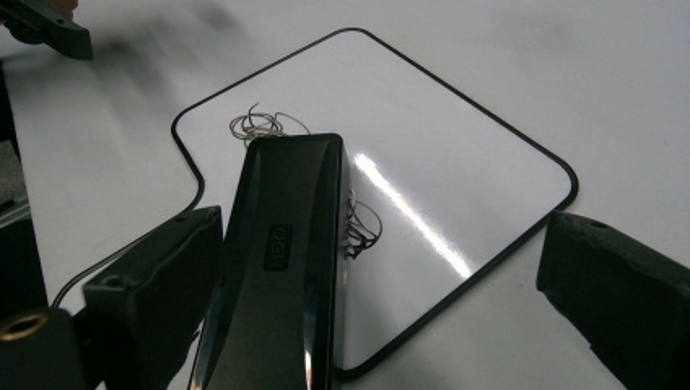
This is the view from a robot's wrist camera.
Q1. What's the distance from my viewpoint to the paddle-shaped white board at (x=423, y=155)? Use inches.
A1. 7.8

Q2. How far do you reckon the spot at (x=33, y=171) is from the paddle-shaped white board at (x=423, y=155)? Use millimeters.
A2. 259

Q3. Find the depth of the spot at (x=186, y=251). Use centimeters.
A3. 7.3

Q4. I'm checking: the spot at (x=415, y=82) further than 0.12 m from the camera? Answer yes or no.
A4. yes

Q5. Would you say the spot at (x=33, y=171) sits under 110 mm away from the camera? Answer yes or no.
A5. no

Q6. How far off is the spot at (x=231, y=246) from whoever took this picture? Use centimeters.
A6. 14.7

